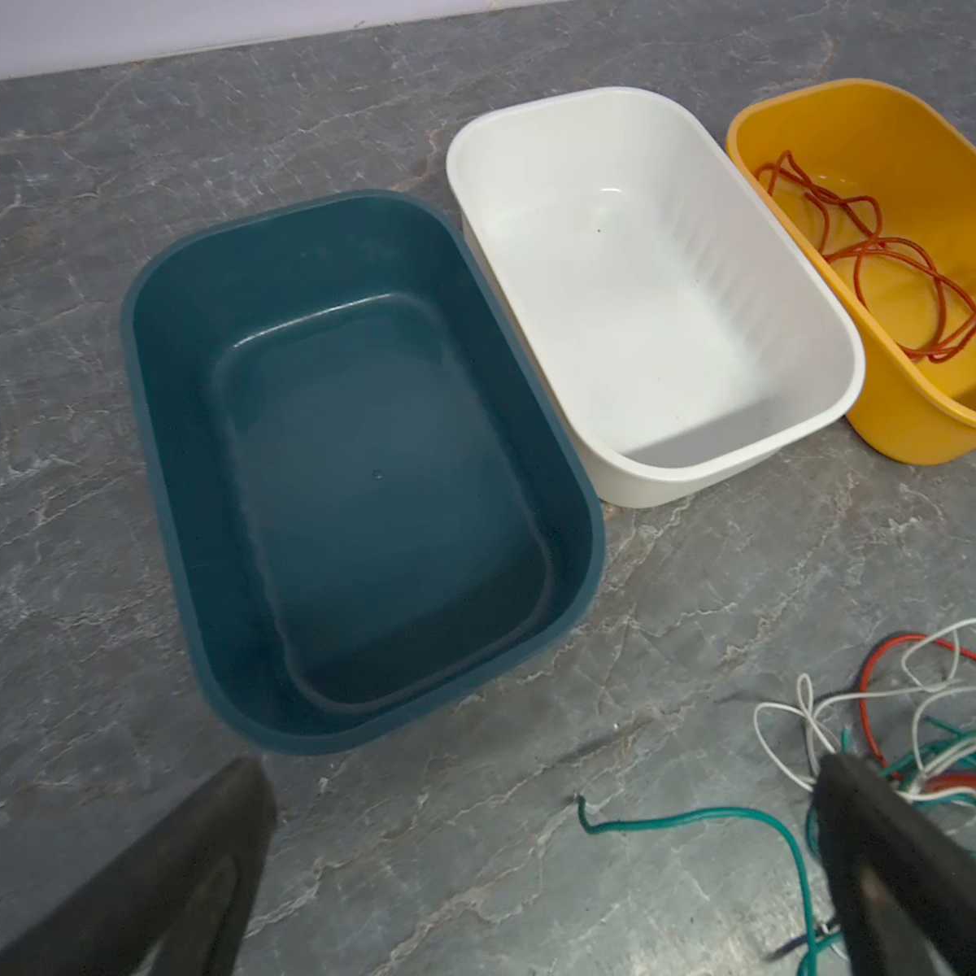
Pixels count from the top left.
Input: If the image centre were the origin and the x-axis pointed right, would the white tray at column 686, row 330's x value be negative or positive?
Output: Positive.
Input: If the photo were rotated 180 degrees, which side would the white tray at column 686, row 330 end up on, right or left?
Output: Left.
